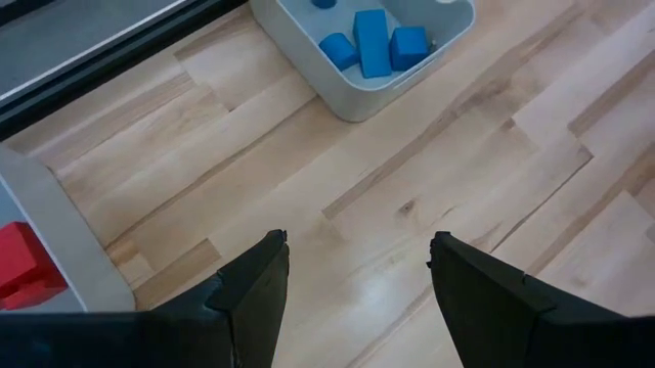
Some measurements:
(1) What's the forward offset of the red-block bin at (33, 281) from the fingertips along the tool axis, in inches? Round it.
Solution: 4 inches.
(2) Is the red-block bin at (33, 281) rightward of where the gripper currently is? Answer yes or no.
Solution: No.
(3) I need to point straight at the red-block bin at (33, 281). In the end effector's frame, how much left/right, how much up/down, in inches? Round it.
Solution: Left: 9 inches and down: 4 inches.
